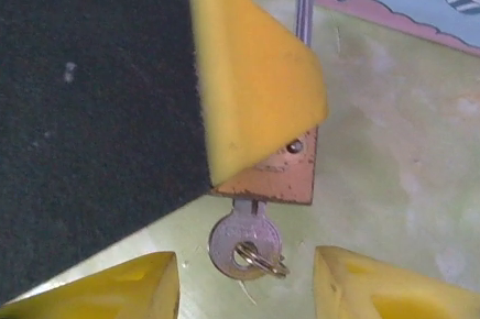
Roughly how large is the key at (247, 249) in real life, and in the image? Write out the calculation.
Physical span: about 1.6 cm
Endpoints: (242, 199), (250, 279)
Span in the image = sqrt((250 - 242)^2 + (279 - 199)^2) = 80 px
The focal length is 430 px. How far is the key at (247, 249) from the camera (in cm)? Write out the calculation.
Depth = focal length * physical span / span in the image = 430 * 1.6 / 80 = 8.6 cm
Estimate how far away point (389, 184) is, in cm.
13.7
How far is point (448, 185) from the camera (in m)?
0.134
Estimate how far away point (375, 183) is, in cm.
13.8
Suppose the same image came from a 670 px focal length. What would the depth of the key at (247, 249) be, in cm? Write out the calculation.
Depth = focal length * physical span / span in the image = 670 * 1.6 / 80 = 13.4 cm
